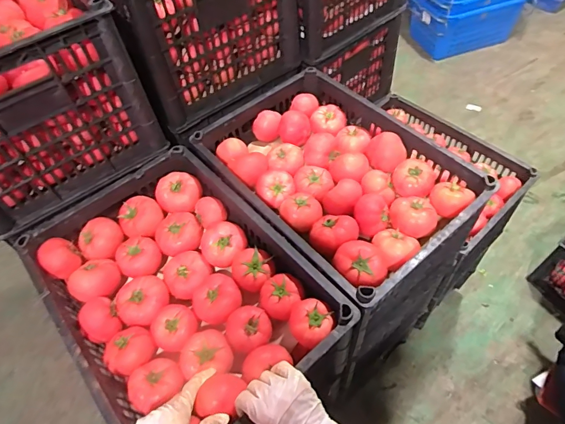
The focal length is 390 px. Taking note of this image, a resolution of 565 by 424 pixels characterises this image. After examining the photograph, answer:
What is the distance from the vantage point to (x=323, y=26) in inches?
40.25

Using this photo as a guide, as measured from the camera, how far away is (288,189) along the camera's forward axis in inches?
32.85

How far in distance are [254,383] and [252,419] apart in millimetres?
42

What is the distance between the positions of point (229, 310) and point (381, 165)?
0.450 metres

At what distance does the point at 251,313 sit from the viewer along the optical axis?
2.120 feet

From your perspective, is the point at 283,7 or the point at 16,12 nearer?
the point at 283,7

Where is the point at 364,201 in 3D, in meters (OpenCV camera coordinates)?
(0.159, -0.021, 0.767)

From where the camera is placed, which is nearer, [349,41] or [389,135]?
[389,135]

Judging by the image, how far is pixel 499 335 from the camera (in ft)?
5.307

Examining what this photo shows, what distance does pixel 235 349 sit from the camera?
0.641 metres

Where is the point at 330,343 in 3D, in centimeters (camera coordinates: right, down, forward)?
(6.9, 18.8, 56.4)

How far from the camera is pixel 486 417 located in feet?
4.637

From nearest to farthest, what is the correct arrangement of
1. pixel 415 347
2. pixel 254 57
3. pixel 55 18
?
1. pixel 55 18
2. pixel 254 57
3. pixel 415 347

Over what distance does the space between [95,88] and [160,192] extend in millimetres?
238

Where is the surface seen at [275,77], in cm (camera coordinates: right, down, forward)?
(-1.9, -35.1, 103.1)

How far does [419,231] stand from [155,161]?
584 millimetres

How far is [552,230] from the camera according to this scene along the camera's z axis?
77.25 inches

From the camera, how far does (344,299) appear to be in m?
0.595

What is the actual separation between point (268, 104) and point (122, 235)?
1.567 ft

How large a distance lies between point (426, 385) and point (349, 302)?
3.797 feet

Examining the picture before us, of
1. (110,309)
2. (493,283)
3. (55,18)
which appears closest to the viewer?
(110,309)

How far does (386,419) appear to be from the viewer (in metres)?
1.462

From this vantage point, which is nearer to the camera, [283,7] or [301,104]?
[283,7]
